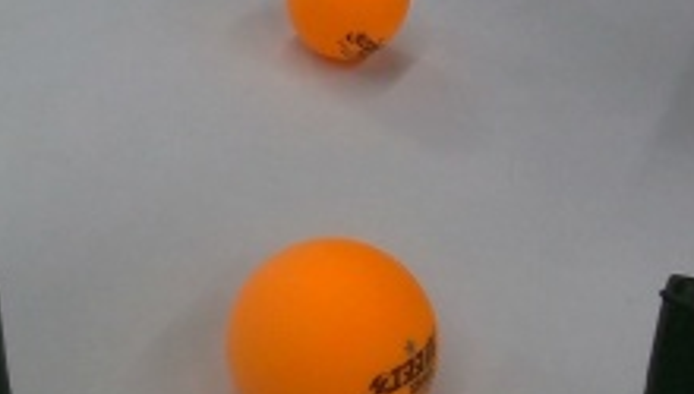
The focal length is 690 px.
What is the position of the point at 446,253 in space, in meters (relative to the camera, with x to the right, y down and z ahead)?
(0.025, 0.015, 0.180)

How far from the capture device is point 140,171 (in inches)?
7.12

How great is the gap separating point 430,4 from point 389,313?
0.19 m

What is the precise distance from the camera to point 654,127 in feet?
0.79

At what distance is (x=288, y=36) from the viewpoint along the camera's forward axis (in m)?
0.24

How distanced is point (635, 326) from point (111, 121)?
149mm

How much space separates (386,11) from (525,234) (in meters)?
0.08

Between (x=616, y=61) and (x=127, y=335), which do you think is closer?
(x=127, y=335)

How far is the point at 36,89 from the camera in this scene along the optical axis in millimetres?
198

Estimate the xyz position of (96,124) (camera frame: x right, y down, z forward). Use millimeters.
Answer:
(-72, -21, 192)

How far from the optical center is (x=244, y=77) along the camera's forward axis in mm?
220

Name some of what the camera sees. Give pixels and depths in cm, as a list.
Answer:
- ball (329, 341): 11.1 cm

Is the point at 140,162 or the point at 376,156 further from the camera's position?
the point at 376,156

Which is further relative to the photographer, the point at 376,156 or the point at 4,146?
the point at 376,156

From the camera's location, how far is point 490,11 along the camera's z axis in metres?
0.28

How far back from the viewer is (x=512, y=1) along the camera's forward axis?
28.8cm

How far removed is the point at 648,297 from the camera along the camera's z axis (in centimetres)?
18.3
